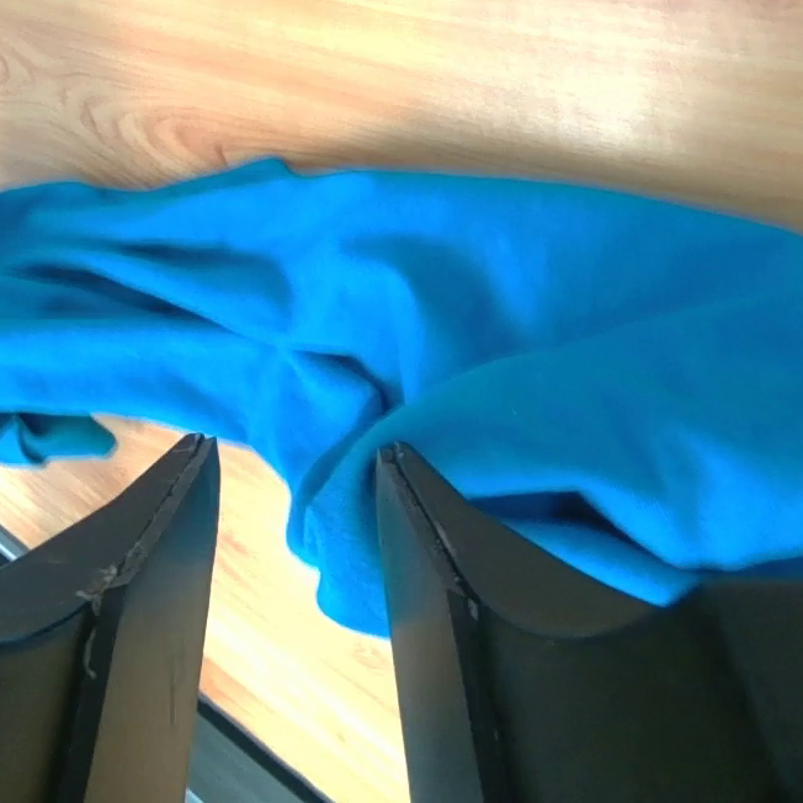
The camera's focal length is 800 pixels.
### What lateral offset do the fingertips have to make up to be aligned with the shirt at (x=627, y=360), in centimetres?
7.1 to the right

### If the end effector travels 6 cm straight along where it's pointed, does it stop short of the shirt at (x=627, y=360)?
no

